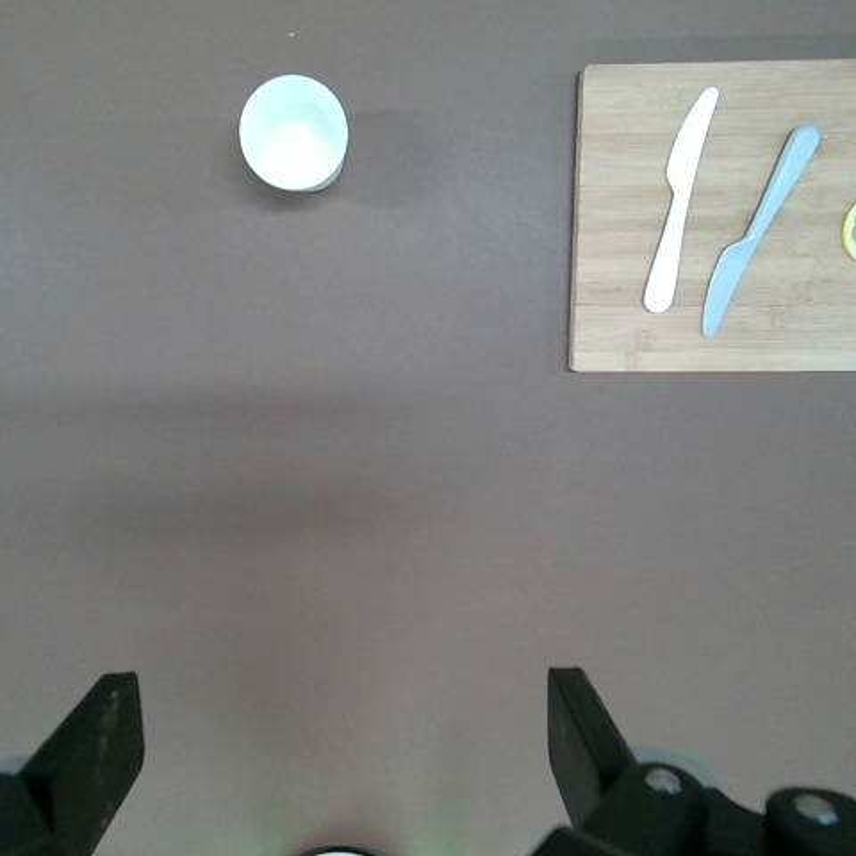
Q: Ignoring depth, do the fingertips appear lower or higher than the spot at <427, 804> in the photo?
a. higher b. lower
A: a
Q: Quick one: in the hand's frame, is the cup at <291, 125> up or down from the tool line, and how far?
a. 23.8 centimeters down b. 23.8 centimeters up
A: b
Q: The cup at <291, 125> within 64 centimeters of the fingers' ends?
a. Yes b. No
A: a
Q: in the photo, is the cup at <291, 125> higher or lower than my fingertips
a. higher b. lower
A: a
